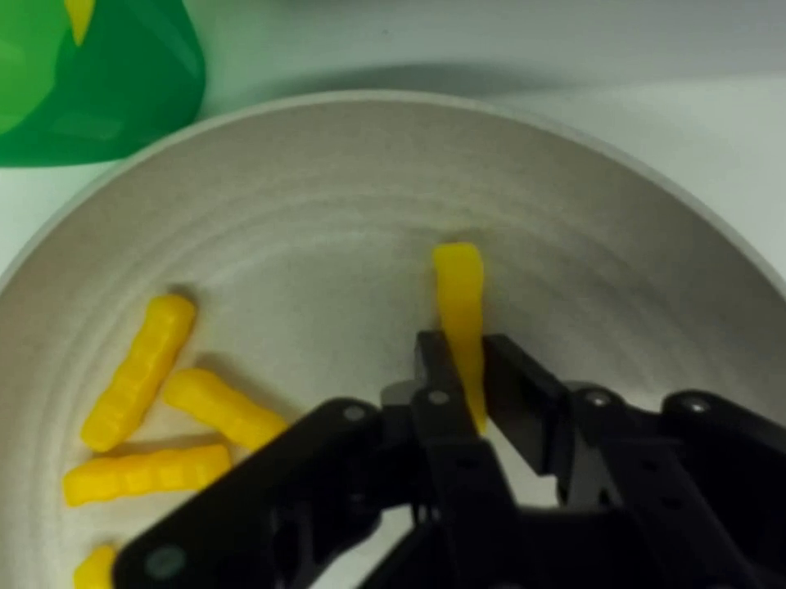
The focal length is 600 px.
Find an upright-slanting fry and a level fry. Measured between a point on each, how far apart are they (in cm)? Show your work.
Upright-slanting fry: at (139, 372), depth ≈ 17.9 cm
Level fry: at (147, 474), depth ≈ 18.2 cm
Difference across the image ≈ 3.2 cm
Depth difference = 18.2 − 17.9 = 0.3 cm
Total distance = √(difference across the image² + depth difference²) = √(3.2² + 0.3²) = 3.2 cm
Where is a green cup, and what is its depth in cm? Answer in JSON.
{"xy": [147, 106], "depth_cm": 14.8}
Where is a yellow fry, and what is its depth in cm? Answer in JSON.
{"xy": [458, 282], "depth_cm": 16.9}
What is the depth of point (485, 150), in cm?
15.8
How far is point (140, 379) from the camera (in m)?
0.179
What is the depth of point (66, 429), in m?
0.189
